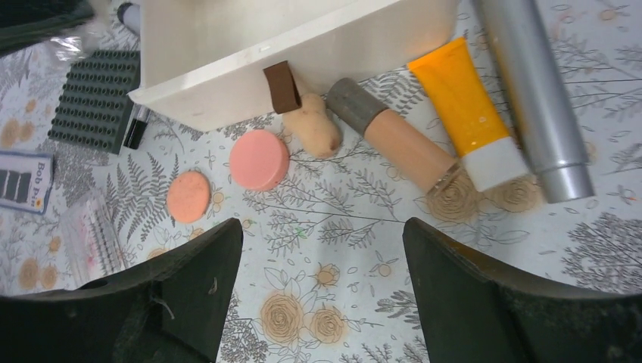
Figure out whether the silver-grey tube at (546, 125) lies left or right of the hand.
right
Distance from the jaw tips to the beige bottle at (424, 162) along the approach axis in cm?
7.6 cm
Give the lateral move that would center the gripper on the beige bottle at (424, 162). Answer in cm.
right 7.0 cm
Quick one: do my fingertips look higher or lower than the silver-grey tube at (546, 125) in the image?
lower
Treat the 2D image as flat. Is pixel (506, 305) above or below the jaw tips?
below
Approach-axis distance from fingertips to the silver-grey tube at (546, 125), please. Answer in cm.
7.8 cm
